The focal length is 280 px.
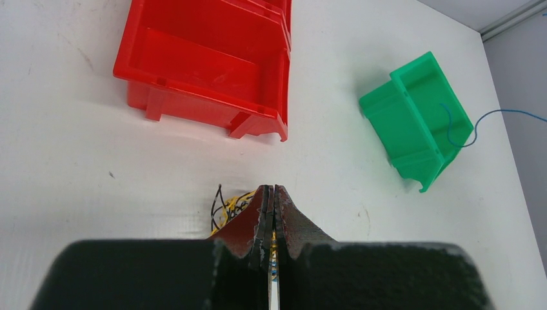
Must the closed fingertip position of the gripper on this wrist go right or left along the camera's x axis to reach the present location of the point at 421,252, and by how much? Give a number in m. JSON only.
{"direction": "right", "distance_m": 0.019}

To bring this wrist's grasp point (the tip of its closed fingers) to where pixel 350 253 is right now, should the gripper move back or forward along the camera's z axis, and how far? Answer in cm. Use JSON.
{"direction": "back", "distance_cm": 11.7}

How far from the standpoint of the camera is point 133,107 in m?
0.28

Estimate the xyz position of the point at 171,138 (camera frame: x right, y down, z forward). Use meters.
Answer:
(-0.111, -0.021, 0.295)

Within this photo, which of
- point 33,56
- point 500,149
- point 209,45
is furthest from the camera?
point 500,149

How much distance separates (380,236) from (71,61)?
421mm

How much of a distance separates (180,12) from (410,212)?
41.5cm

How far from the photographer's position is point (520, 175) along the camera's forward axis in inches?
25.60

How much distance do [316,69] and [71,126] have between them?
315 mm

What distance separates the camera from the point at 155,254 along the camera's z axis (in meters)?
0.03

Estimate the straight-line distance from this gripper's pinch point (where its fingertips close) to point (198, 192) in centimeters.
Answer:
16.7

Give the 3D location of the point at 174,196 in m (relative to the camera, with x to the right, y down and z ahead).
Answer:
(-0.104, 0.039, 0.283)

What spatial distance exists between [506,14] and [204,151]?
80.5 cm

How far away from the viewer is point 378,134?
0.44m

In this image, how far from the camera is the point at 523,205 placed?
1.989 ft

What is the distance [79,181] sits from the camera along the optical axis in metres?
0.25

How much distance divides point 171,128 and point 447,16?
0.70 m

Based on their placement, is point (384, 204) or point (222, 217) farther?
point (384, 204)

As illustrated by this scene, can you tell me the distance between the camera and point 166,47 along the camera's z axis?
0.32 meters

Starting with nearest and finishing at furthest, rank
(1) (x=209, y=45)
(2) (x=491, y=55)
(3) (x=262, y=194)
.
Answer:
(3) (x=262, y=194), (1) (x=209, y=45), (2) (x=491, y=55)

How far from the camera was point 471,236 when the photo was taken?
1.622ft

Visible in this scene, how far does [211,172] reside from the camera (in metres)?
0.31

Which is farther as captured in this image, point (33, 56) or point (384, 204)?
point (384, 204)

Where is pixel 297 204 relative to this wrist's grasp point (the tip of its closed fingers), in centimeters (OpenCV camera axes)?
(2.6, 3.8, 19.6)

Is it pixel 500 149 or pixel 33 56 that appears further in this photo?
pixel 500 149

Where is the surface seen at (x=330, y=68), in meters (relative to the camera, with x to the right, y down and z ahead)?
(0.083, -0.140, 0.433)

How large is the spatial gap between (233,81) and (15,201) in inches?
9.37
